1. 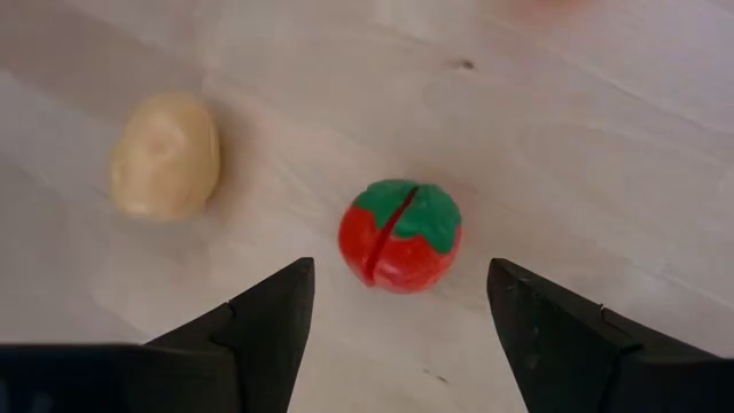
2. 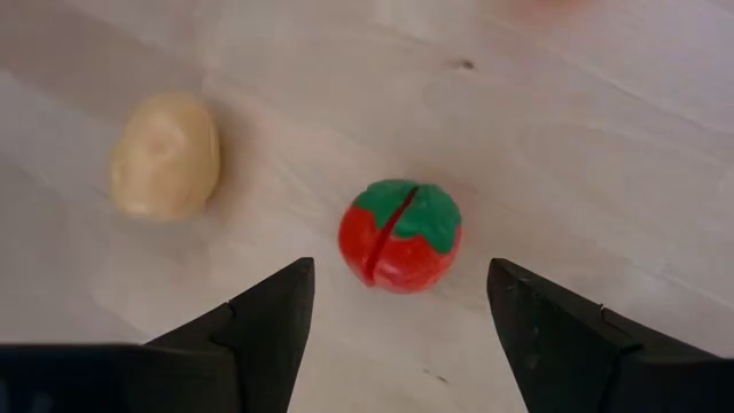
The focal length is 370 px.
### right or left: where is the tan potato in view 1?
left

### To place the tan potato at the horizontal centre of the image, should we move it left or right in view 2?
right

